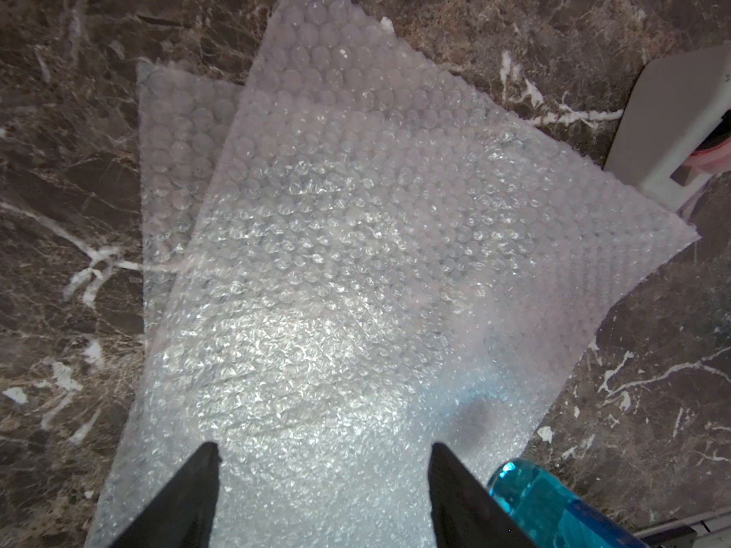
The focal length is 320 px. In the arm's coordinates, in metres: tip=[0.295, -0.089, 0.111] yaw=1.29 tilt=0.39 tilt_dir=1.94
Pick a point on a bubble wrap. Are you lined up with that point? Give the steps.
Bubble wrap: at (415, 252)
Where the gripper would land: (270, 332)
Error right in the image ≈ 0.096 m
Error up in the image ≈ 0.040 m
Image right, in the arm's axes = (cos(yaw), sin(yaw)) = (cos(1.29), sin(1.29)) = (0.277, 0.961)
Image up, in the arm's axes = (-sin(yaw), cos(yaw)) = (-0.961, 0.277)
Move = error right × image right + error up × image up = 0.096 × (0.277, 0.961) + 0.040 × (-0.961, 0.277) = (-0.012, 0.103) m
Goal = tip + move = (0.295, -0.089) + (-0.012, 0.103) = (0.283, 0.014) m
Distance to move = √((-0.012)² + 0.103²) = 0.104 m
Lined up (within 0.02 m)? 0.104 ≥ 0.02, so no
